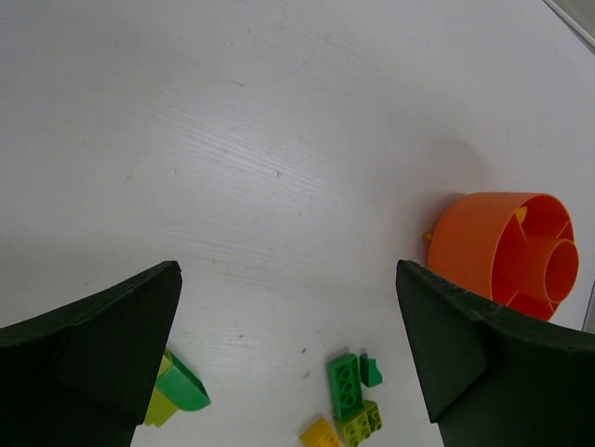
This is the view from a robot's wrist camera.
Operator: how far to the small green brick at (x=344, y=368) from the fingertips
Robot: 26.1 centimeters
